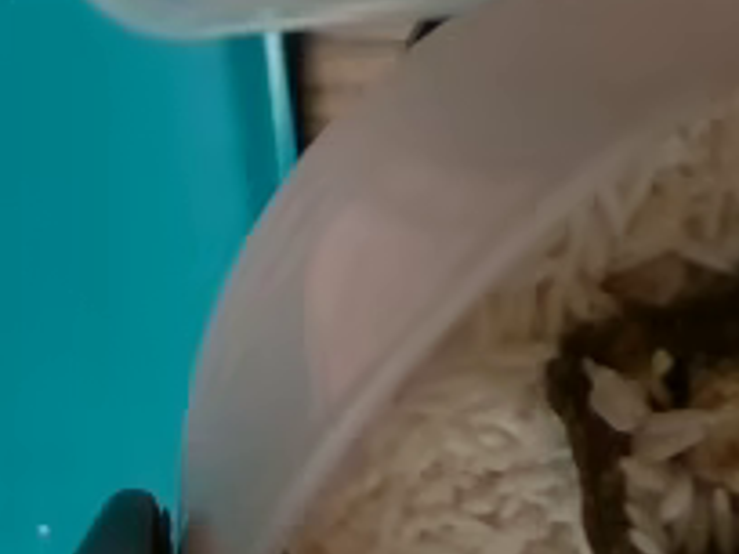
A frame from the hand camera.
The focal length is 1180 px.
the spot at (x=179, y=410) depth from viewpoint: 28.4 centimetres
depth reading for the spot at (x=150, y=139): 26.7 centimetres
viewer distance to the spot at (x=74, y=526): 29.9 centimetres
